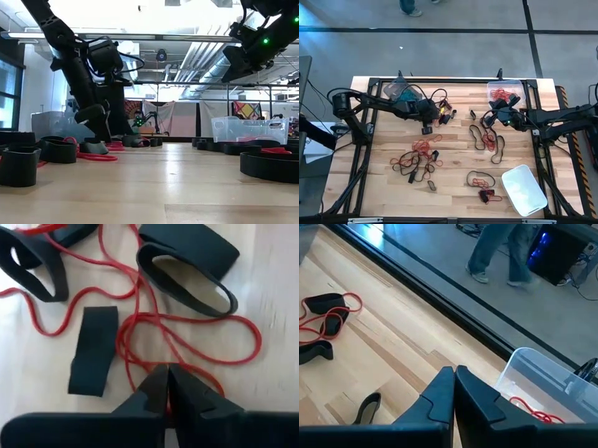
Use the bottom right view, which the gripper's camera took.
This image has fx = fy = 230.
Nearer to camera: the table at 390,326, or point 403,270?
table at 390,326
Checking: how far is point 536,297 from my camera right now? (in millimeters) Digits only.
2275
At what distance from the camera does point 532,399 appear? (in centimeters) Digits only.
32.8
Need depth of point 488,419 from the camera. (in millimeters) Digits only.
61
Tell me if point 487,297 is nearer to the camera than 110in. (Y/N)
Y.
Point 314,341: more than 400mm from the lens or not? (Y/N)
N.
